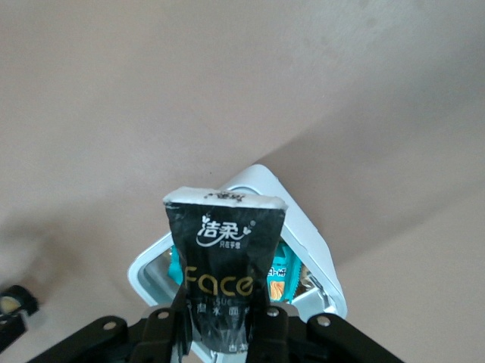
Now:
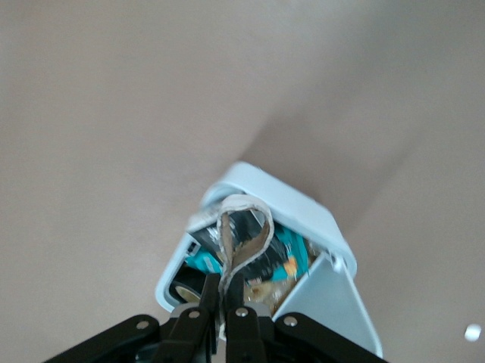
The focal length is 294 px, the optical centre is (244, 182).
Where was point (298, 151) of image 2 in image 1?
[320, 175]
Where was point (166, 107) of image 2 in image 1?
[206, 79]
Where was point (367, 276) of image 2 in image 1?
hidden
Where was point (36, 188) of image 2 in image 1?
[36, 107]
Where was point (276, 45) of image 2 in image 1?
[343, 62]
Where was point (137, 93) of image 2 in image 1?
[182, 52]
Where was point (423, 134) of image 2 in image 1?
[446, 205]
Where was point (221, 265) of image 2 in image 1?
hidden
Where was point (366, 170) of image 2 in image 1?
[377, 218]
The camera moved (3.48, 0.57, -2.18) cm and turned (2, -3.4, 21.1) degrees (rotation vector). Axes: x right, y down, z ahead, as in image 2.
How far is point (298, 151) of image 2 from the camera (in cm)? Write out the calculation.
In image 1: (320, 175)
Lens distortion: small
With the camera's turn undone = (320, 175) rotated by (-2, 3.4, -21.1) degrees = (332, 155)
Shift in x = 332 - 298 = 34 px
Pixels from centre = 332 - 244 = 88 px
Depth = (focal length * move right - pixels from centre * move ahead) / shift = (294 * 3.48 - 88 * (-2.18)) / 34 = (1023.12 - (-191.84)) / 34 = 1214.96 / 34 = 35.7 cm
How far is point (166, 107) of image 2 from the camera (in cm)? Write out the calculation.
In image 1: (206, 79)
Lens distortion: small
With the camera's turn undone = (206, 79) rotated by (-2, 3.4, -21.1) degrees = (192, 108)
Shift in x = 192 - 166 = 26 px
Pixels from centre = 192 - 244 = -52 px
Depth = (focal length * move right - pixels from centre * move ahead) / shift = (294 * 3.48 - (-52) * (-2.18)) / 26 = (1023.12 - 113.36) / 26 = 909.76 / 26 = 35.0 cm
